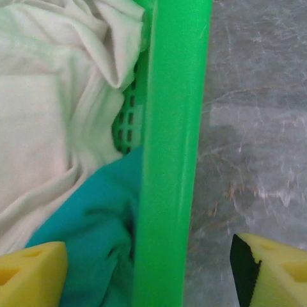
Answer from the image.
in gripper frame, up/down to the cream t-shirts at x=7, y=128 in centimetres?
Move 3 cm up.
quick check: the teal t-shirt at x=90, y=243 left or right of the tool tip
The answer is left.
Is the cream t-shirts at x=7, y=128 left or right of the robot hand?
Left, I think.
if the hand moves 3 cm straight ahead, does it still fall short of the cream t-shirts at x=7, y=128
Answer yes or no.
yes
